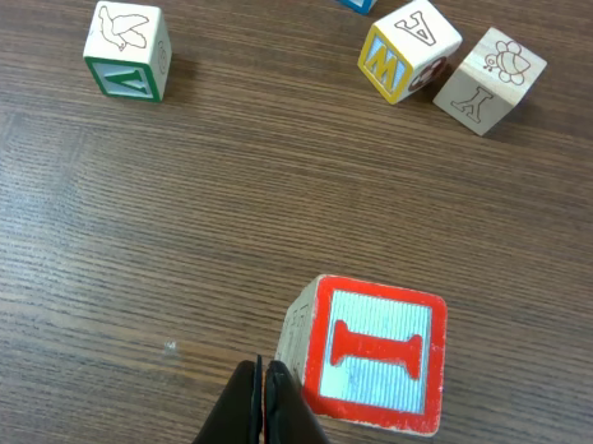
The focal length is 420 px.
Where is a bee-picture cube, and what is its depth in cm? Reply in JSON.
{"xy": [490, 79], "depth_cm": 18.2}
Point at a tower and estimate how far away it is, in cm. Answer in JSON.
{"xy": [375, 368], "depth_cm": 8.9}
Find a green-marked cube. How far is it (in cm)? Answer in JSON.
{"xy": [128, 49], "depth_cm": 17.9}
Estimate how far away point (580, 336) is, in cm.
18.3
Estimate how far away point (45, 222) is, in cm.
18.7
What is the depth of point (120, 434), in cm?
16.5
